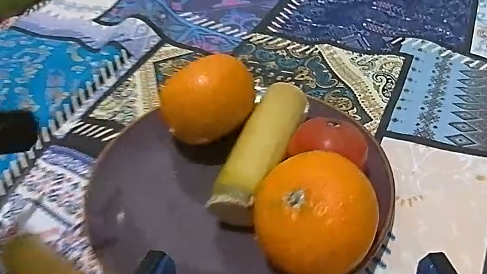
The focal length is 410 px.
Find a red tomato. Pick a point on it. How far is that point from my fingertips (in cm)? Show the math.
Where the fingertips would meet: at (297, 271), depth ≈ 12.9 cm
Red tomato: at (333, 136), depth ≈ 23.4 cm
Forward = object depth - fingertip depth = 23.4 - 12.9 = 10.5 cm
Right of the fingertips ≈ 2.1 cm
Down from the fingertips ≈ -4.9 cm
Total distance = sqrt(forward^2 + right^2 + down^2) = sqrt(10.5^2 + 2.1^2 + (-4.9)^2) = 11.8 cm
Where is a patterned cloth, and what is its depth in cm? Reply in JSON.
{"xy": [440, 42], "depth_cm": 37.3}
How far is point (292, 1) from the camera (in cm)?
44.7
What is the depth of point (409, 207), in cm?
24.6
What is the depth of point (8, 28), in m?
0.42
